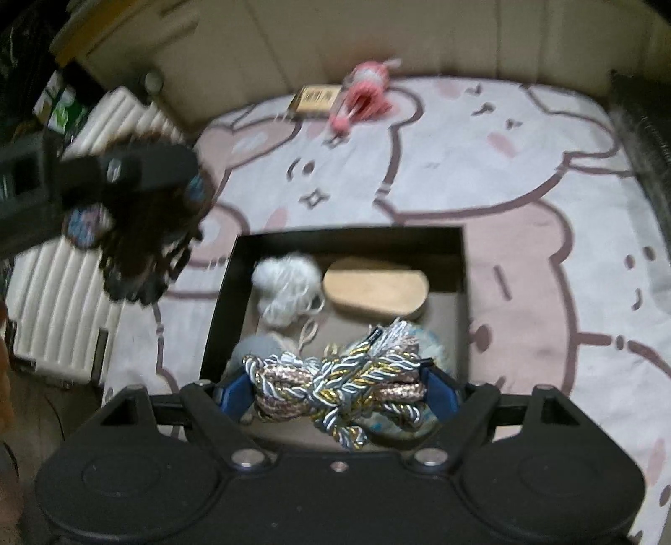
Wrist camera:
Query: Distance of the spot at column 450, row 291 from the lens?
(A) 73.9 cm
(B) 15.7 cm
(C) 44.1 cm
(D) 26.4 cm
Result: D
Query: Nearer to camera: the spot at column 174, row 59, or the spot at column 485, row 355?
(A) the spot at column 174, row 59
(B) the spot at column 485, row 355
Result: B
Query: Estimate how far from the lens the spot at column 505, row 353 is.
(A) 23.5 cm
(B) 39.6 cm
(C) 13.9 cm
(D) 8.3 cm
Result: A
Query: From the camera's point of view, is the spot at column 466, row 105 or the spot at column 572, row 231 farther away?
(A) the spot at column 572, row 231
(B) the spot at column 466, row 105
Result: B
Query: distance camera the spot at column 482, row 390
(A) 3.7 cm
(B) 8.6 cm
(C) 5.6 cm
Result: B
